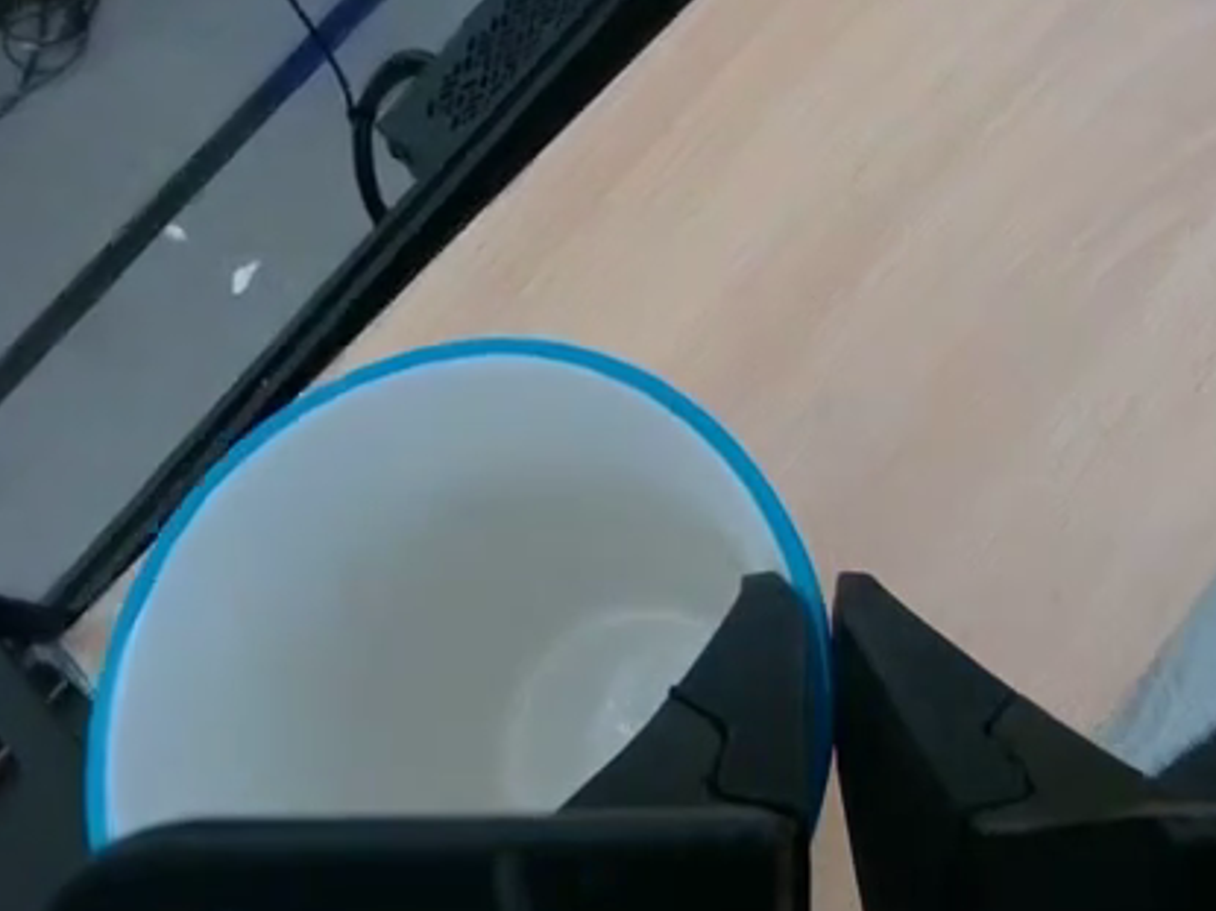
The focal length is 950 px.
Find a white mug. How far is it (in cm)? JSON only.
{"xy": [432, 596], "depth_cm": 13.8}
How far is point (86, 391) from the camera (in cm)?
147.5
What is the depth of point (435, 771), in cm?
13.9
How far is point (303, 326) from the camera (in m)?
0.412
